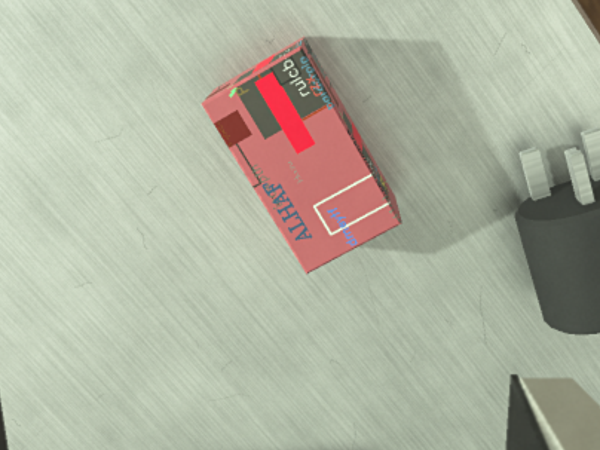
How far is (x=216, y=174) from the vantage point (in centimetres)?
30.6

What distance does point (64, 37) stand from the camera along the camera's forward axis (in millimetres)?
293

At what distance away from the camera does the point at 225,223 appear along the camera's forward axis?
1.021 ft

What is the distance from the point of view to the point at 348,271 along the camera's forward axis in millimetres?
315

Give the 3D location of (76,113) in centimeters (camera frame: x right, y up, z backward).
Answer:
(-7.9, 3.9, -30.1)

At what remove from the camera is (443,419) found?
33.3 centimetres

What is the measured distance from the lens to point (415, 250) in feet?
1.023

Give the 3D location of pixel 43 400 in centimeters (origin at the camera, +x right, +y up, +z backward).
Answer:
(-10.1, -6.9, -33.7)

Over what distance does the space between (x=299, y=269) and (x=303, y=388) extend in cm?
5.0

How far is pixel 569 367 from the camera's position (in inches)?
12.75

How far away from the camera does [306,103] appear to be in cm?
26.3
